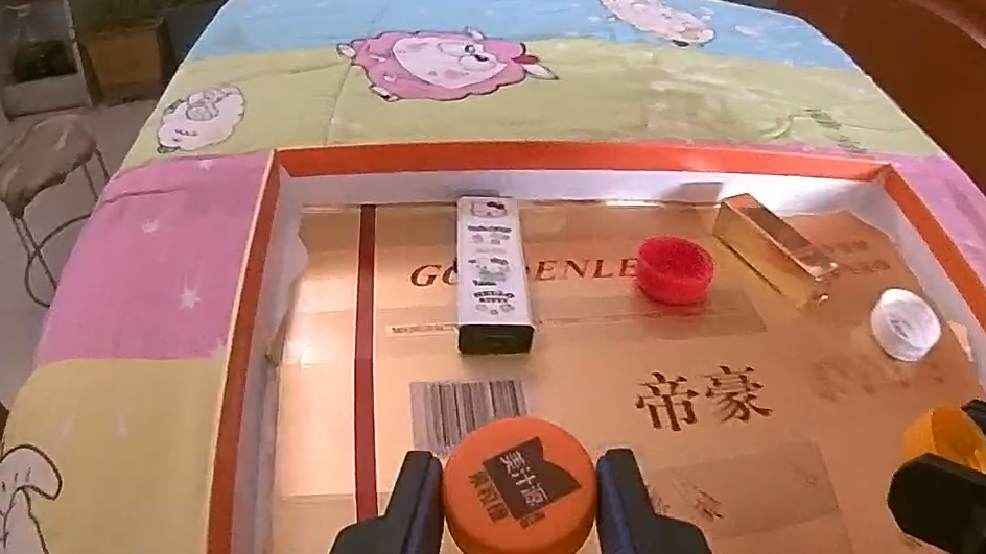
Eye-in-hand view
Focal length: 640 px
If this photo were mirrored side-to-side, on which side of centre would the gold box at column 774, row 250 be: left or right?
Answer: left
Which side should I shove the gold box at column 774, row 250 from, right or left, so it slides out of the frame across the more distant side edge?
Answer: right
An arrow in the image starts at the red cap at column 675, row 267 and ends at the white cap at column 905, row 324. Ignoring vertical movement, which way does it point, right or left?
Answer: right
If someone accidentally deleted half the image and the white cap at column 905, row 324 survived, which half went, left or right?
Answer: left
